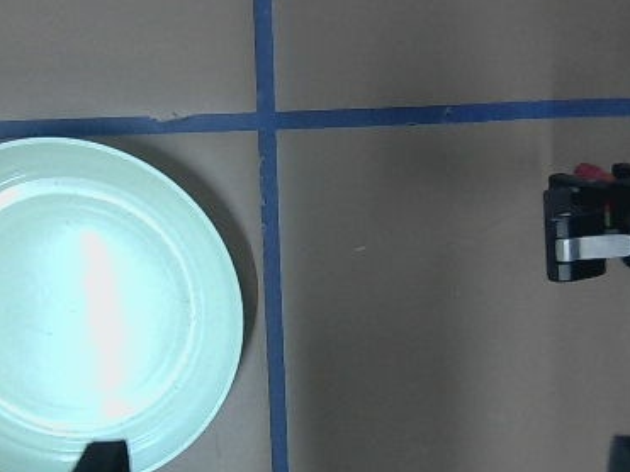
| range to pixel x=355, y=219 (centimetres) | 44.9 |
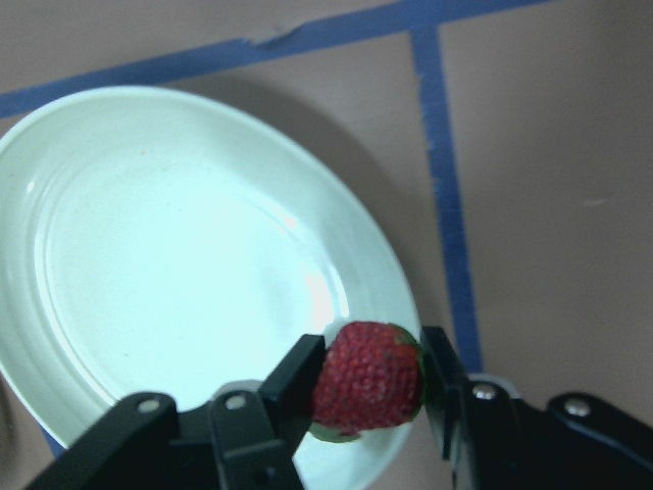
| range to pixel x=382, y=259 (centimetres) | 17.6 |
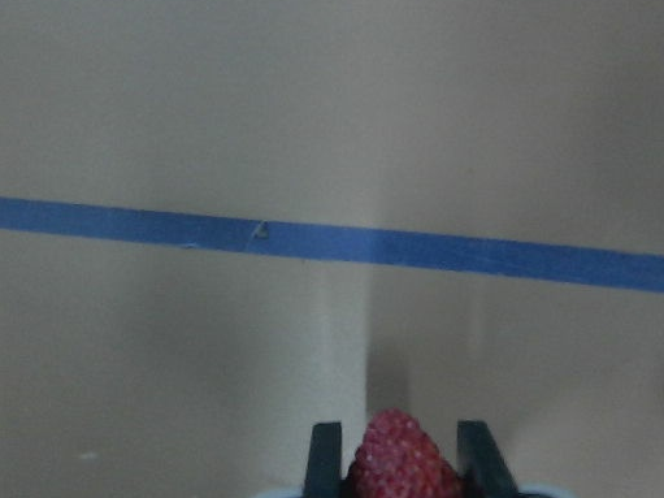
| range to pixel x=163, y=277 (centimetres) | 18.0 |
